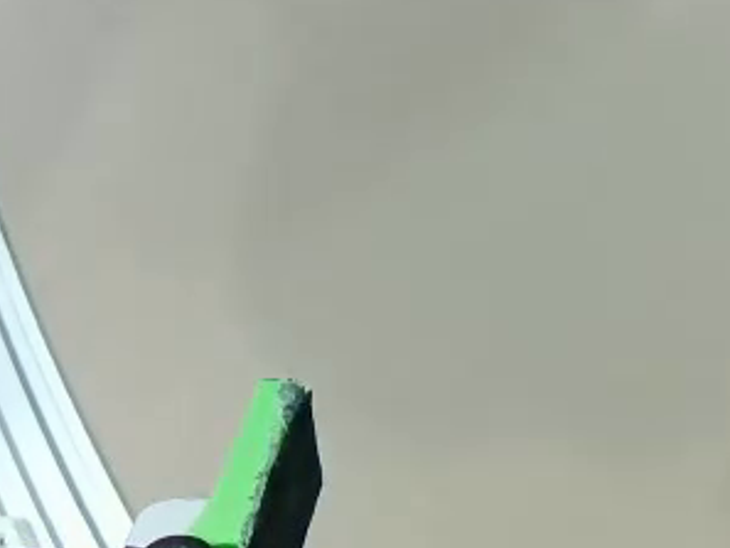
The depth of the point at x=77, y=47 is 42 cm.
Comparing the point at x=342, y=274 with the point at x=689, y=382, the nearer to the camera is the point at x=689, y=382.
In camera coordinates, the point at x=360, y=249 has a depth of 35 cm.
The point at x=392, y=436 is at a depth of 33 cm.
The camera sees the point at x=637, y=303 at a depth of 31 cm.
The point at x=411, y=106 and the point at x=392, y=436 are 13 cm apart.
